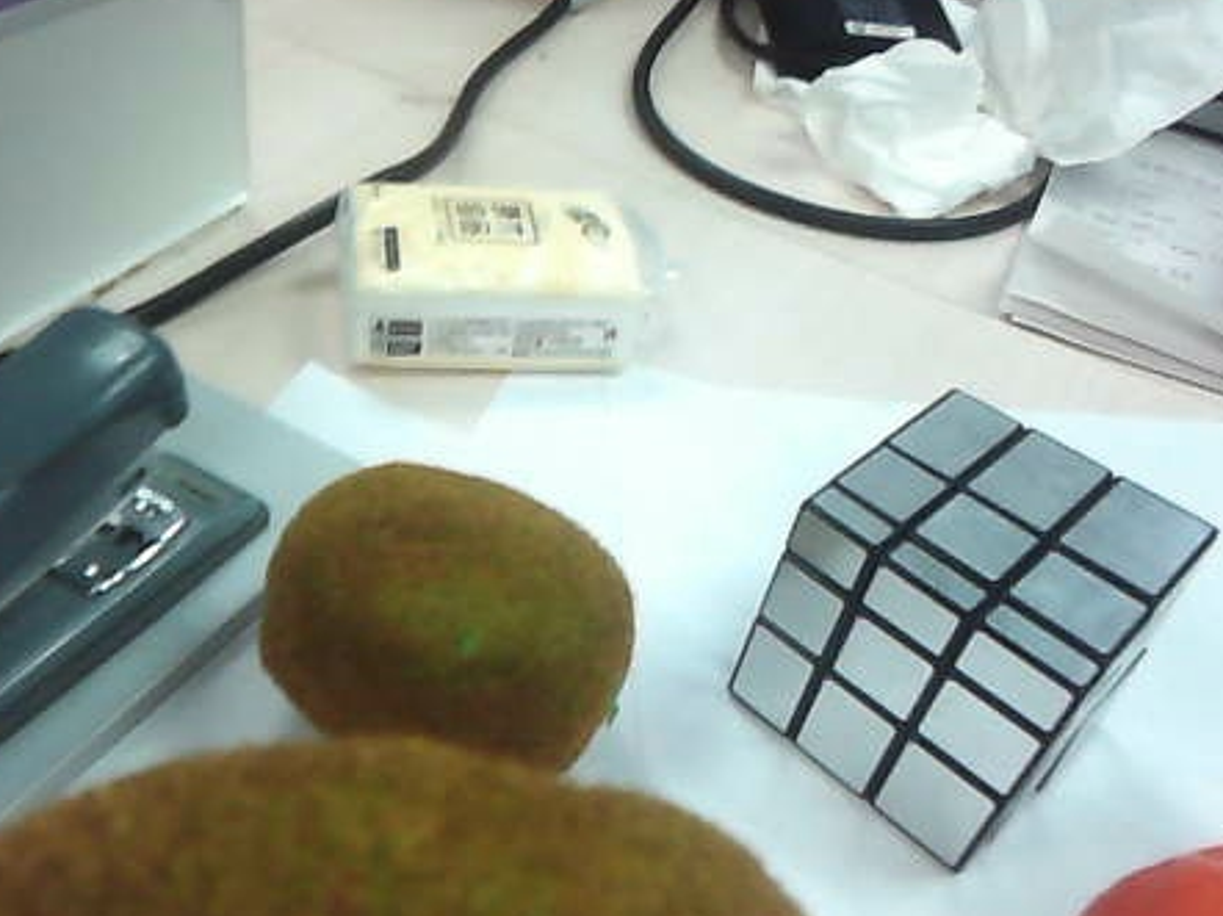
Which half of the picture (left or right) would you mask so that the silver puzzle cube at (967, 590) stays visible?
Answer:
left
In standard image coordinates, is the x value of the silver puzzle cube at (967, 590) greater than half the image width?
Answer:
yes
